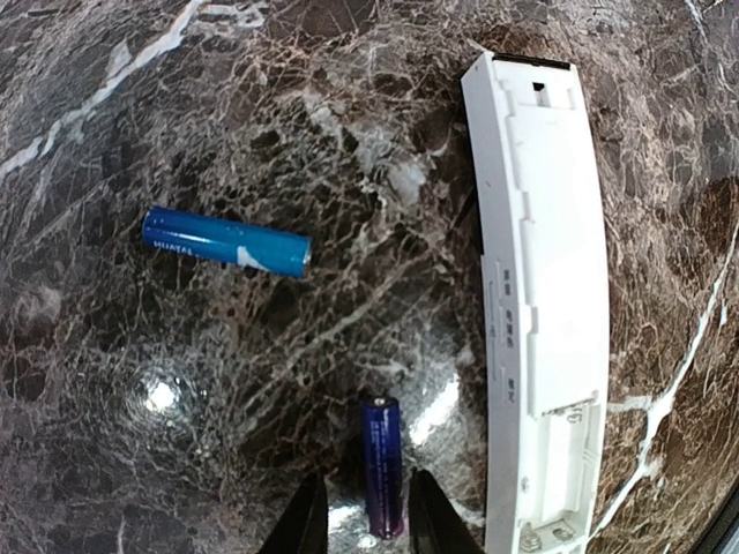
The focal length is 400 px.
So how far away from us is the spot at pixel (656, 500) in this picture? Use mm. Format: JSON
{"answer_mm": 122}

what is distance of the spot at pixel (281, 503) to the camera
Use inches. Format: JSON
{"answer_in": 4.0}

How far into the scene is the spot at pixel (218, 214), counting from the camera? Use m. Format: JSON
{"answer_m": 0.098}

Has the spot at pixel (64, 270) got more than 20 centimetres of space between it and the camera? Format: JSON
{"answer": false}

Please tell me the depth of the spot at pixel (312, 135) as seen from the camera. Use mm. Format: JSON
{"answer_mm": 101}

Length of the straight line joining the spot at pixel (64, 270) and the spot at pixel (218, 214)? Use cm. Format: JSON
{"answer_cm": 5.1}

